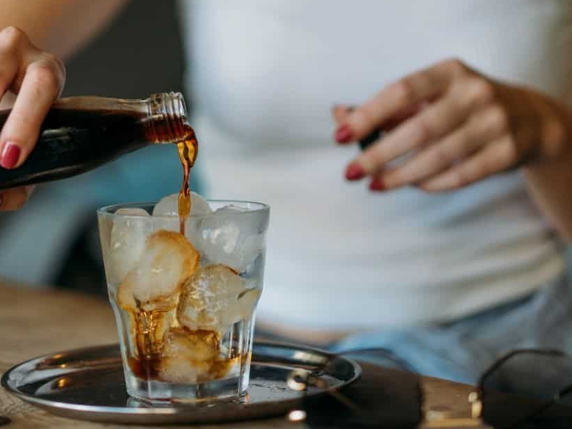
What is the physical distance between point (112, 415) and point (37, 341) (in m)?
0.31

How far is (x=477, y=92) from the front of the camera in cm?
90

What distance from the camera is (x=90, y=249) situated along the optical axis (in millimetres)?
3001

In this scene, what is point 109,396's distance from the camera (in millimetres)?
696

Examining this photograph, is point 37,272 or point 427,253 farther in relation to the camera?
point 37,272

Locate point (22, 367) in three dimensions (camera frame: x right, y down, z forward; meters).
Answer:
(-0.19, 0.11, 0.77)

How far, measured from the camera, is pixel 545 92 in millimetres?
1267

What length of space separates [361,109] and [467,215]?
43 cm

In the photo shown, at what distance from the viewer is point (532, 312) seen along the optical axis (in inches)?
48.8

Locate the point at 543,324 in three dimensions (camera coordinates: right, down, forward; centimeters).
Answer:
(29, 12, 123)

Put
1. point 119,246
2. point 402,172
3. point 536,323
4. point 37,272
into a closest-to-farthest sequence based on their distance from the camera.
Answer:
1. point 119,246
2. point 402,172
3. point 536,323
4. point 37,272

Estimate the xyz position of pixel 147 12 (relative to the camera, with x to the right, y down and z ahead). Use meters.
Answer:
(-0.48, -0.71, 3.73)

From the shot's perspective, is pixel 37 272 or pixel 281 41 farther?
pixel 37 272

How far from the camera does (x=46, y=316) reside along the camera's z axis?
3.51 feet

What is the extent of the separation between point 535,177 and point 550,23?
0.22m

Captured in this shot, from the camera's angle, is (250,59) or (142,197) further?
(142,197)

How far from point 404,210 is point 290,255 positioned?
5.6 inches

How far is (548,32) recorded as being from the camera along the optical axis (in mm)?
1260

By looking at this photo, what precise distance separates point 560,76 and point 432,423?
734mm

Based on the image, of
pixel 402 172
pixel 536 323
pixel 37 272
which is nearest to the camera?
pixel 402 172

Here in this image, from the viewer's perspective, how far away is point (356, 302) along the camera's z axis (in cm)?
124

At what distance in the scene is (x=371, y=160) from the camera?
88cm

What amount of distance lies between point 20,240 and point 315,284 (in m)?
1.87
